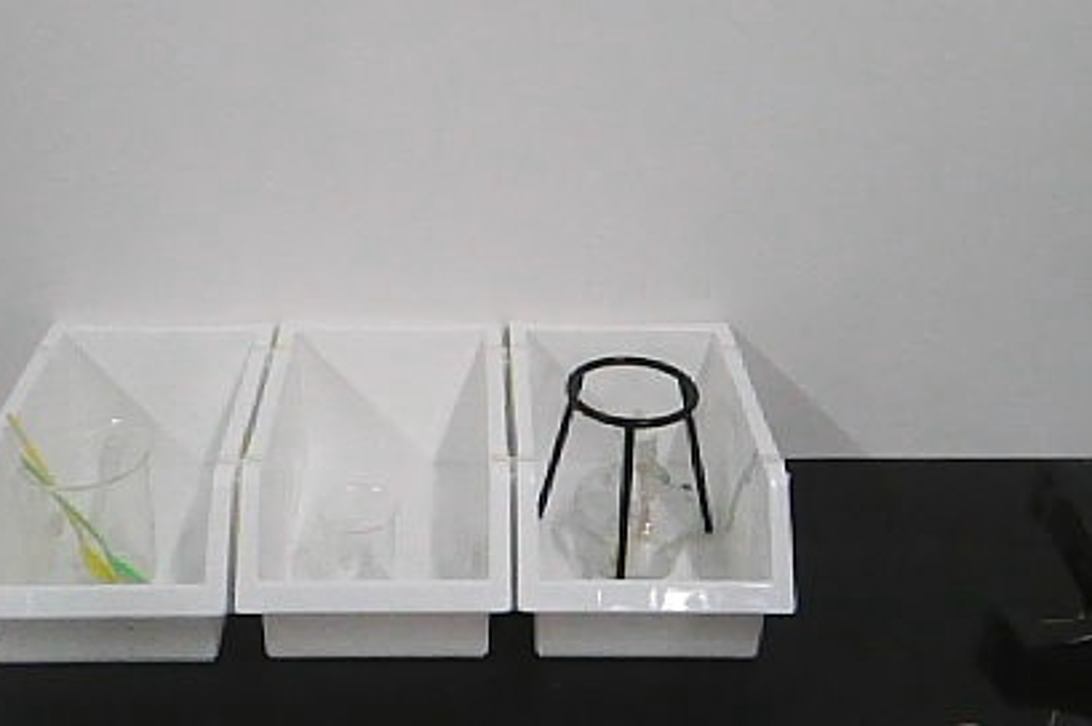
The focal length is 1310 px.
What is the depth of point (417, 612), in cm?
74.0
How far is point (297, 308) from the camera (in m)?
0.91
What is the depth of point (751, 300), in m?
0.91
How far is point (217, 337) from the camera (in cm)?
90.6
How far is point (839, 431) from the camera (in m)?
0.95
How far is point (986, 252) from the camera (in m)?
0.90
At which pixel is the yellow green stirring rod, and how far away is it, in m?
(97, 553), 0.829 m
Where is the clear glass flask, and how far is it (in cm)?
(634, 516), 84.1 cm
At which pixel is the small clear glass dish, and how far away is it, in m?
(356, 521), 0.879 m
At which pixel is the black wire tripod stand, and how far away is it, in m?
(575, 409), 0.919 m
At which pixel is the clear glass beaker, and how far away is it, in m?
(102, 457), 0.922 m
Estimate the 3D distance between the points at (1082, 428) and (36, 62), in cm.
77.4
